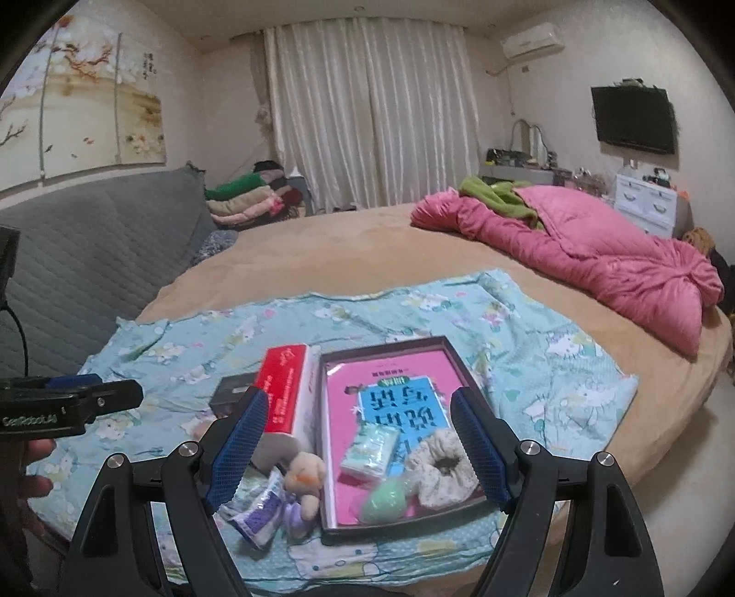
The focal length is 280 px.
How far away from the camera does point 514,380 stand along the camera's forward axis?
0.401 metres

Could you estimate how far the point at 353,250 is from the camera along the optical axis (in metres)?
1.063

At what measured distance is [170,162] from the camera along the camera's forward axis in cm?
151.0

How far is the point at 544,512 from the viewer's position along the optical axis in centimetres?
4.7

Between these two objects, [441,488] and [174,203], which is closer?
[441,488]

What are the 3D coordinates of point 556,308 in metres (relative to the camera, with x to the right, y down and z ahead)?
(0.459, -0.014, 0.557)

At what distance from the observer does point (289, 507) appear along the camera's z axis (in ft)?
0.791

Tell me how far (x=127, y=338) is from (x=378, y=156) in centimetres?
276.4

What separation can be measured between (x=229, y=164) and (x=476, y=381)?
2970 millimetres

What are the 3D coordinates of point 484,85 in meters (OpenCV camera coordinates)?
(1.421, -2.670, 2.264)

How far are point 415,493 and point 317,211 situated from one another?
284.4 cm

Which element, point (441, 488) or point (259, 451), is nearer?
point (441, 488)

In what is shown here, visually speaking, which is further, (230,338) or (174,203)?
(174,203)

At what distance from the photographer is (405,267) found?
865 mm

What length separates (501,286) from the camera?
2.089 feet

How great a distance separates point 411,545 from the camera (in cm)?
22.0

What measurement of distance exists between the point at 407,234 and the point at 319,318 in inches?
27.22
